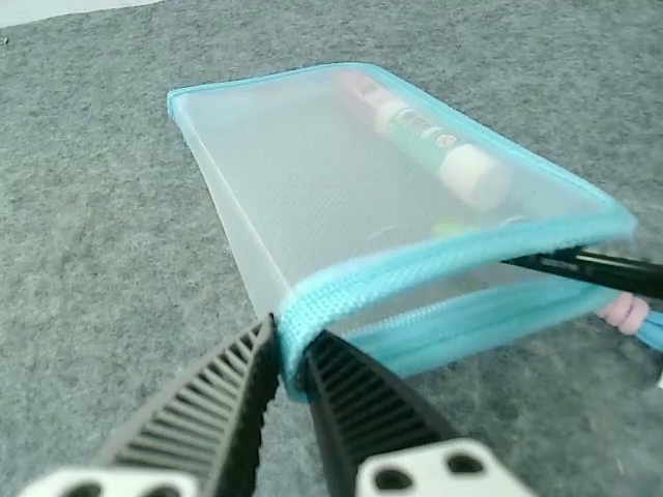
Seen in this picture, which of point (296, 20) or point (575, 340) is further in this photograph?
point (296, 20)

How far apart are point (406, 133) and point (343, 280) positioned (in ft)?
0.409

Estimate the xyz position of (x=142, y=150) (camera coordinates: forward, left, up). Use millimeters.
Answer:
(259, 104, 55)

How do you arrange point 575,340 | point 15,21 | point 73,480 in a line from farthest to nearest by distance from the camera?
point 15,21
point 575,340
point 73,480

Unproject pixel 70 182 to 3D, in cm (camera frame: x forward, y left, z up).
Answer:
(25.3, 14.0, 3.7)

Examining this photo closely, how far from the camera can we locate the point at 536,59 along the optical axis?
0.254 metres

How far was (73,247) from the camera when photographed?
0.751ft

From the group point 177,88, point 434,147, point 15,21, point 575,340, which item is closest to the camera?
point 575,340

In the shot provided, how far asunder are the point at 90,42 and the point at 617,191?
0.338 metres

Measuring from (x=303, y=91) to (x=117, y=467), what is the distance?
0.213 m

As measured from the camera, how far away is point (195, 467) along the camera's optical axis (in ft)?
0.254

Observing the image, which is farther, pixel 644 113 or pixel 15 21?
pixel 15 21

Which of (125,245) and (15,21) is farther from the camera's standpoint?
(15,21)

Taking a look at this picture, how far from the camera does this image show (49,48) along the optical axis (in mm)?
328

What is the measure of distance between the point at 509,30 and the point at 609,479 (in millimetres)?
233

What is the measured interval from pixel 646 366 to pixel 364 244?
111 millimetres

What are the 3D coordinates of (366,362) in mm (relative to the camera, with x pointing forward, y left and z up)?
(106, -8, -25)

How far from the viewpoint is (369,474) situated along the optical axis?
0.071m

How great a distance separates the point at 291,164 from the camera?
8.31 inches

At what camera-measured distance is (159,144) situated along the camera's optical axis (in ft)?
0.854

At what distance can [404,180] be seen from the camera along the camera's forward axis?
0.660 ft

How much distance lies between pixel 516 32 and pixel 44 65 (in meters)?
0.304

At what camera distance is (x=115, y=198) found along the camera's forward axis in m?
0.243
